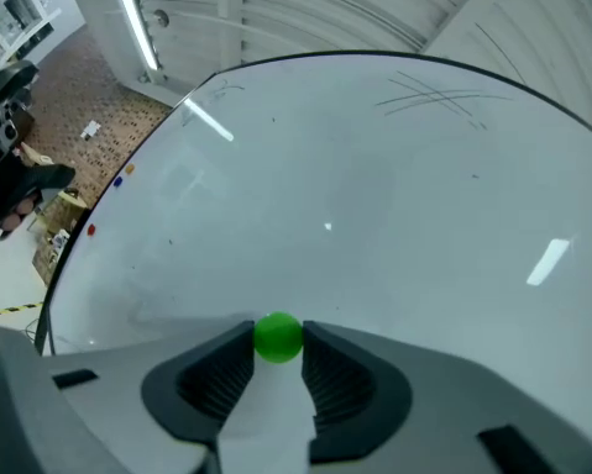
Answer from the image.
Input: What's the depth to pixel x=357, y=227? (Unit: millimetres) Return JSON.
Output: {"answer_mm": 141}
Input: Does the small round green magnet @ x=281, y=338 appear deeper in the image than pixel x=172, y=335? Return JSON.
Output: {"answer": false}
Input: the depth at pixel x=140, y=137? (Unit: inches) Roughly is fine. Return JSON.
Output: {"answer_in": 71}
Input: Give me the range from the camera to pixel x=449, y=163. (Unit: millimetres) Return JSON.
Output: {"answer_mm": 140}
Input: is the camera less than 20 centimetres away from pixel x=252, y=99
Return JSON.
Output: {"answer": false}
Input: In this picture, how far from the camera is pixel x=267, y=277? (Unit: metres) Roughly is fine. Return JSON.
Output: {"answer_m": 0.14}
